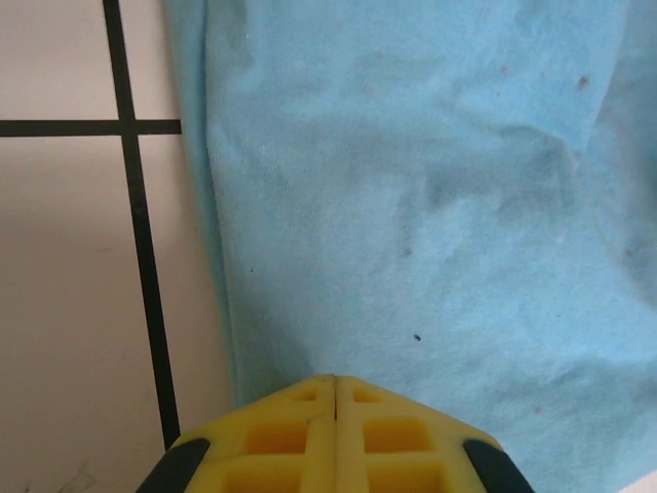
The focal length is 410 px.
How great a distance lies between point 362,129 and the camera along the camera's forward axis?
115mm

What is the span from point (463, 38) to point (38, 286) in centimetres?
13.4

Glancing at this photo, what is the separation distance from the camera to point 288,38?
10.9cm

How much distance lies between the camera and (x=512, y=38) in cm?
12.8

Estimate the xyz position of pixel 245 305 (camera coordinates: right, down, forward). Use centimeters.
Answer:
(-2.1, 1.5, 10.4)

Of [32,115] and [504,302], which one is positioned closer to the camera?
[32,115]

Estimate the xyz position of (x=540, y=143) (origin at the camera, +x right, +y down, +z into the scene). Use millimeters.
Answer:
(72, -36, 136)

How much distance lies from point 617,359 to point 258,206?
0.136 metres

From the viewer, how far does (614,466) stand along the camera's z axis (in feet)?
0.441

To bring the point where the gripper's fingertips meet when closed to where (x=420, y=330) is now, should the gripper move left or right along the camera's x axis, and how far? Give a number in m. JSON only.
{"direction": "right", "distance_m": 0.026}

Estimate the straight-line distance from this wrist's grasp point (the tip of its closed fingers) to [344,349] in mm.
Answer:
17

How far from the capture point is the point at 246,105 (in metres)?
0.105

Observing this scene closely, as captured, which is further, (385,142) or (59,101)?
(385,142)

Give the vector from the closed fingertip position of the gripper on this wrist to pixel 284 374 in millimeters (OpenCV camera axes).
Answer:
(-12, -2, 11)

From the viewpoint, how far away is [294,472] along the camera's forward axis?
0.191 feet

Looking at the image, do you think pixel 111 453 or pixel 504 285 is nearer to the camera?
pixel 111 453

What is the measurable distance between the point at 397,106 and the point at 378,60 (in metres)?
0.014

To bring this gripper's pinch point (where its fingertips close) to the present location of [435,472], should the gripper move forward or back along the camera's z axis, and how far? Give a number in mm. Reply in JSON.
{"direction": "back", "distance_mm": 36}

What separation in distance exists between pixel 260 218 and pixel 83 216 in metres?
0.041

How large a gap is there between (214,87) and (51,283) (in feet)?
0.198

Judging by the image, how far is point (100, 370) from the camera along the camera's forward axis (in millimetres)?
93

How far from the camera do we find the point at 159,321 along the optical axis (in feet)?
0.325

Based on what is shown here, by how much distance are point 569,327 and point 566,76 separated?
84 millimetres

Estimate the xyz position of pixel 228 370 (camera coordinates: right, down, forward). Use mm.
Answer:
(-25, 31, 105)

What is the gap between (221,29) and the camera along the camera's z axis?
0.103m
